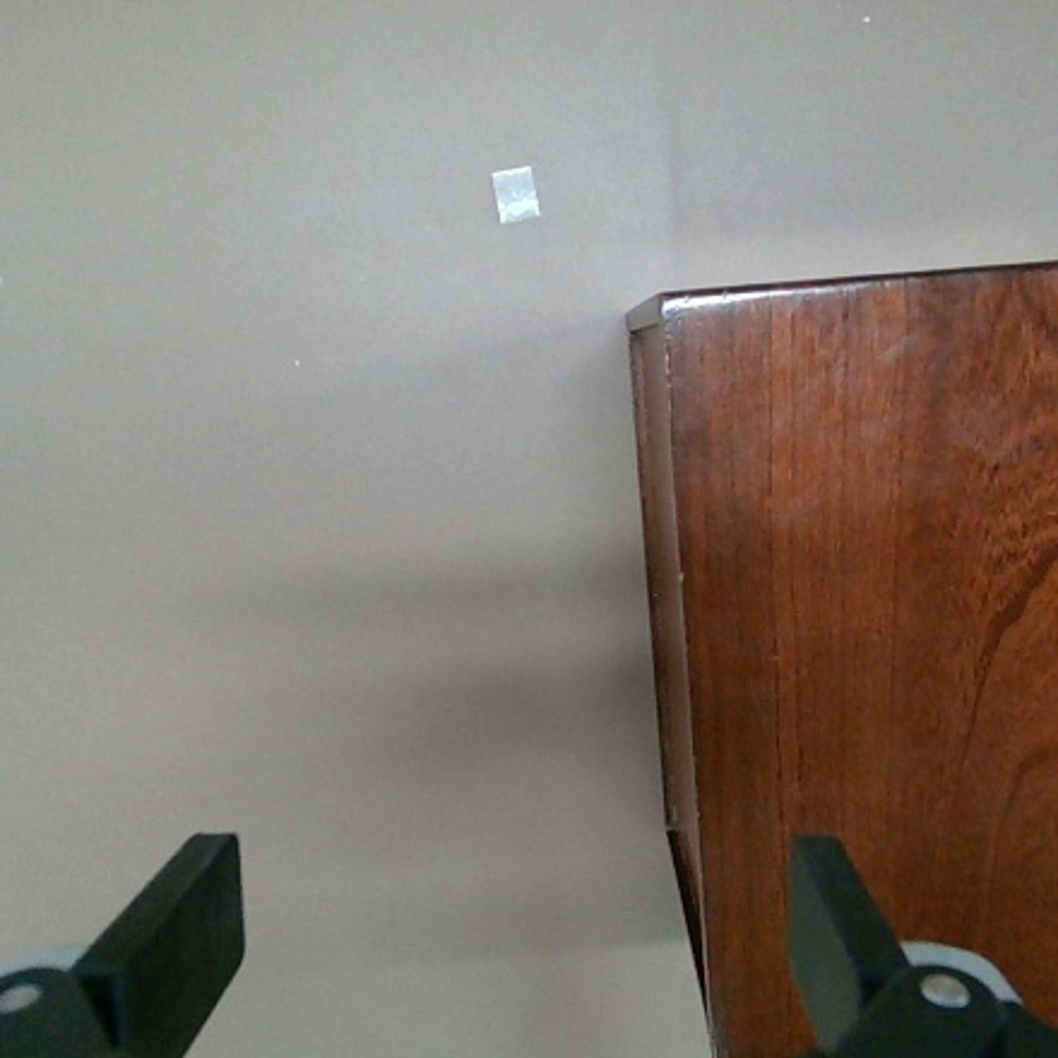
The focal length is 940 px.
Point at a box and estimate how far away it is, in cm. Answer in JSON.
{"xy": [977, 643], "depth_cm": 38.5}
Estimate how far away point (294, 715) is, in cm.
60.3
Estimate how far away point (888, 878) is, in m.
0.401
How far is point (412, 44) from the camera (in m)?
0.539
